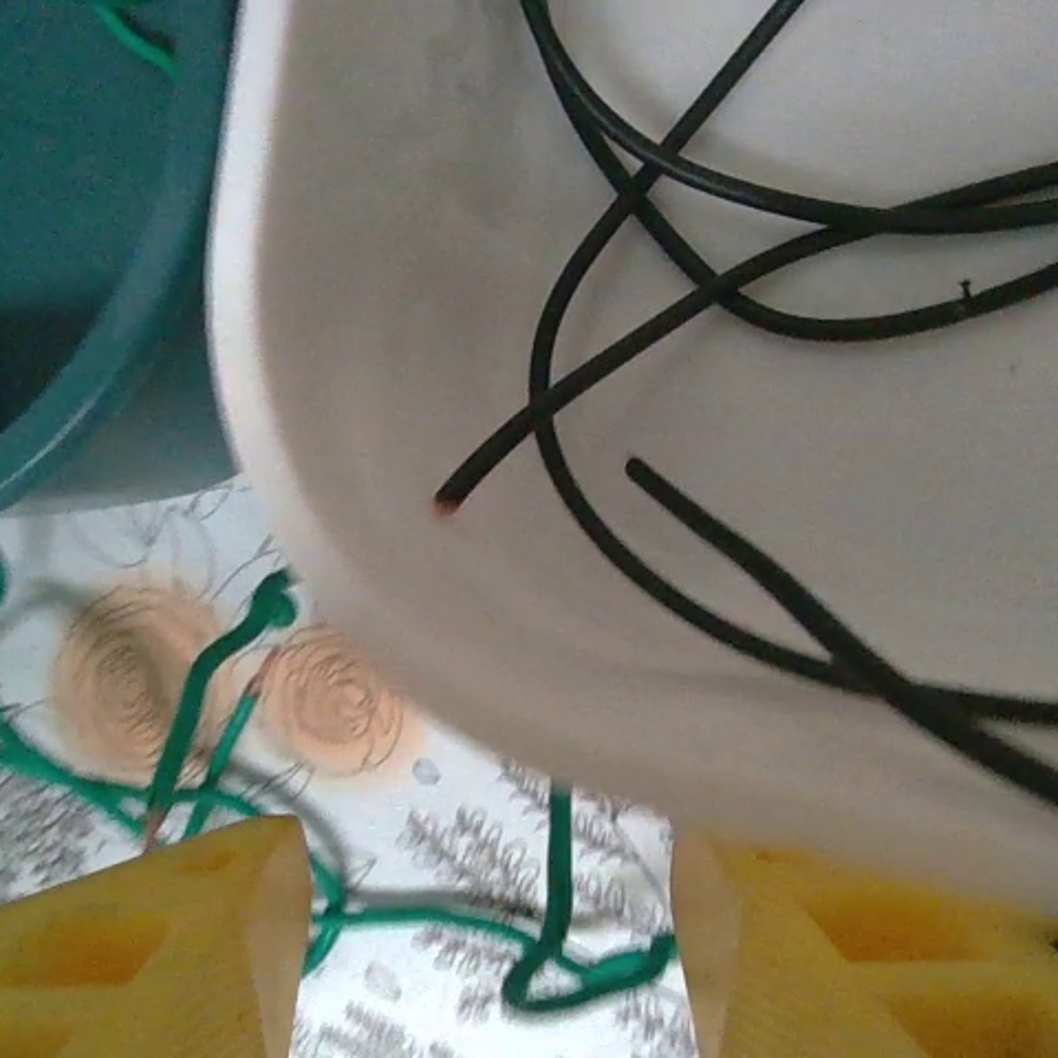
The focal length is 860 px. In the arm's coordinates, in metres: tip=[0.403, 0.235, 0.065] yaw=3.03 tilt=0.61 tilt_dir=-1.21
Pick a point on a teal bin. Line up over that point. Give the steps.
Teal bin: at (12, 170)
Where the gripper would land: (577, 778)
Error right in the image ≈ -0.111 m
Error up in the image ≈ 0.116 m
Image right, in the arm's axes = (cos(yaw), sin(yaw)) = (cos(3.03), sin(3.03)) = (-0.994, 0.111)
Image up, in the arm's axes = (-sin(yaw), cos(yaw)) = (-0.111, -0.994)
Move = error right * image right + error up * image up = -0.111 * (-0.994, 0.111) + 0.116 * (-0.111, -0.994) = (0.097, -0.128) m
Goal = tip + move = (0.403, 0.235) + (0.097, -0.128) = (0.500, 0.107) m
Length of the move = sqrt(0.097^2 + (-0.128)^2) = 0.161 m
Lined up to begin with (within 0.02 m)? 0.161 >= 0.02, so no
